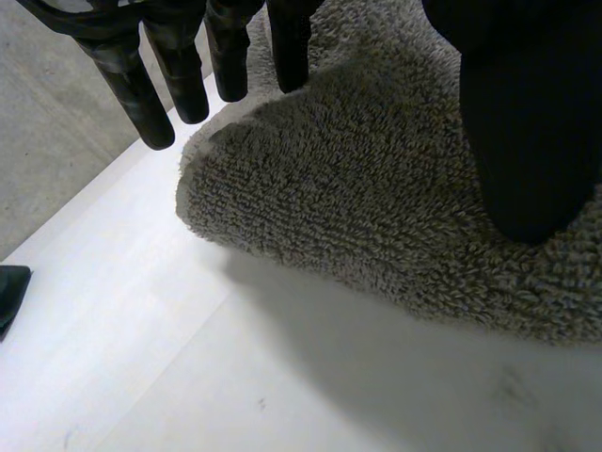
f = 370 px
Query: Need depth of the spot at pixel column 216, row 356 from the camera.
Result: Approx. 6.1 inches
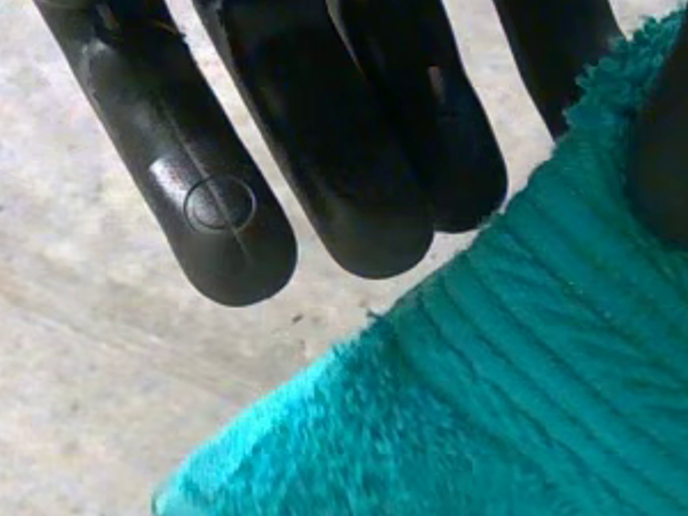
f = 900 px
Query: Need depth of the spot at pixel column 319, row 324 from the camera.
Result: Approx. 30.7 inches
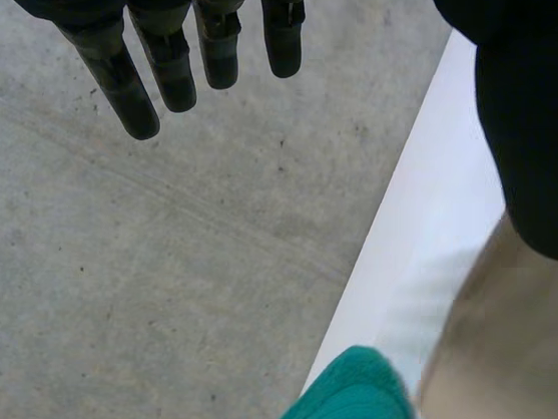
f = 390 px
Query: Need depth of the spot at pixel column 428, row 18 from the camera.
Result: Approx. 25.9 inches
